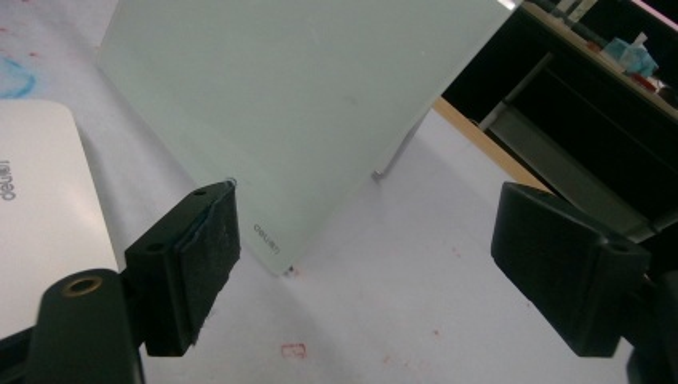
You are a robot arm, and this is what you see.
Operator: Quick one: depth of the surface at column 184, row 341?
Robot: I'd say 0.069 m.
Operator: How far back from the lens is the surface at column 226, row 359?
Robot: 0.169 m from the camera.
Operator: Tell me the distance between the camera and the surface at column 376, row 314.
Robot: Somewhere near 0.221 m.
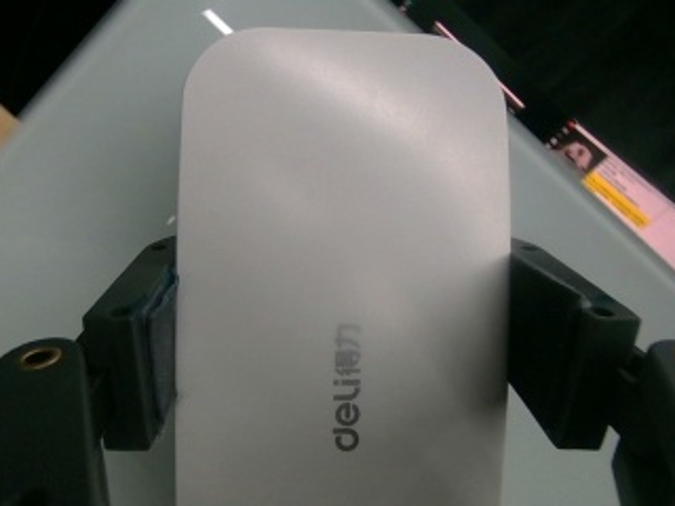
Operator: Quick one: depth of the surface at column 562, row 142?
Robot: I'd say 1.440 m.
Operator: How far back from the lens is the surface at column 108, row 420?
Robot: 0.069 m from the camera.
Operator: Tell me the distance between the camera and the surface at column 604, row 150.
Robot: Somewhere near 1.381 m.
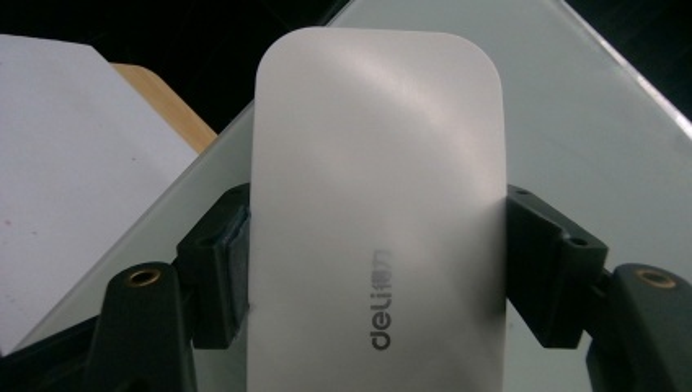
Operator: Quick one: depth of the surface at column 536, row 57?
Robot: I'd say 0.129 m.
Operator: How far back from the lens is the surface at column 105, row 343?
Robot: 0.051 m from the camera.
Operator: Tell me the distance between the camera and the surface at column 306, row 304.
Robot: Somewhere near 0.084 m.
